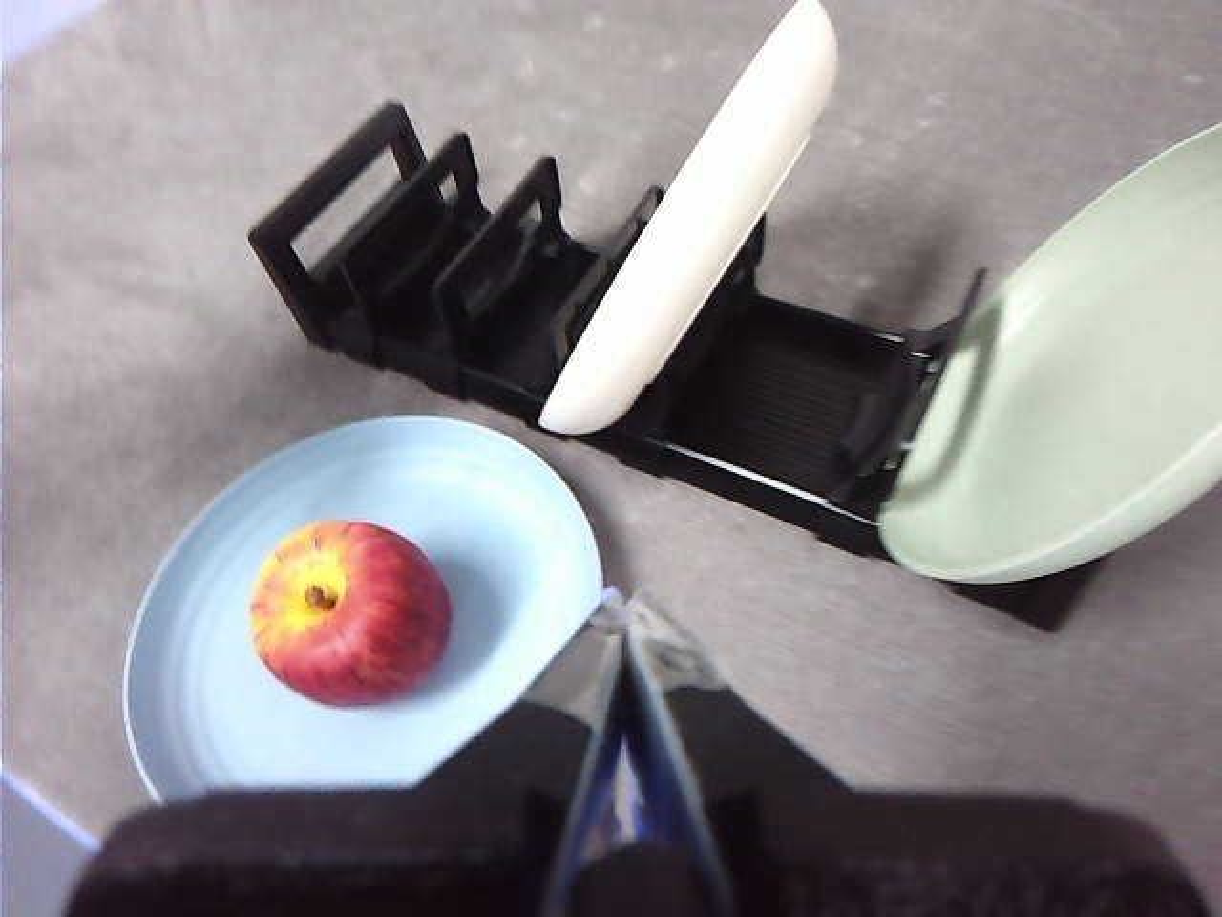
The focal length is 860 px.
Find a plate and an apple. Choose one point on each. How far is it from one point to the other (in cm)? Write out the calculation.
Plate: at (487, 526), depth ≈ 39.8 cm
Apple: at (354, 612), depth ≈ 30.6 cm
Offset across the image ≈ 4.0 cm
Depth offset = 39.8 − 30.6 = 9.2 cm
Straight-line distance = √(offset across the image² + depth offset²) = √(4.0² + 9.2²) = 10.0 cm
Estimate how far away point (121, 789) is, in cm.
34.9
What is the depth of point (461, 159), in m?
0.46
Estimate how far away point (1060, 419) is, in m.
0.34
